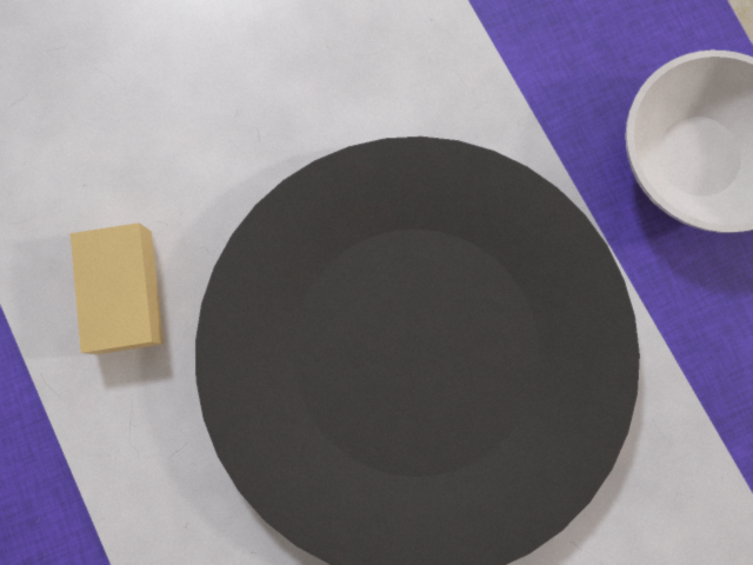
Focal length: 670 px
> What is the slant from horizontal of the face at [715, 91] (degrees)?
40
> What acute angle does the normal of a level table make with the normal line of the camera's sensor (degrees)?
9
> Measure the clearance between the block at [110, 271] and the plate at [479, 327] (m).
0.021
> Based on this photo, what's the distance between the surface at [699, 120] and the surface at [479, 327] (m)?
0.174
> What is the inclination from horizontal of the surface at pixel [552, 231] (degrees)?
13
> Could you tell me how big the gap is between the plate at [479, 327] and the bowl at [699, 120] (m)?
0.031
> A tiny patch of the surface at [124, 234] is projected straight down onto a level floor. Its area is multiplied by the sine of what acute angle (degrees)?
90
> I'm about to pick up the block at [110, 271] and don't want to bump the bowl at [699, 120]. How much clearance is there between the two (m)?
0.261
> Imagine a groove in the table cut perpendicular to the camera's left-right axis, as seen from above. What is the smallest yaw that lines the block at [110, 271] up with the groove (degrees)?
8
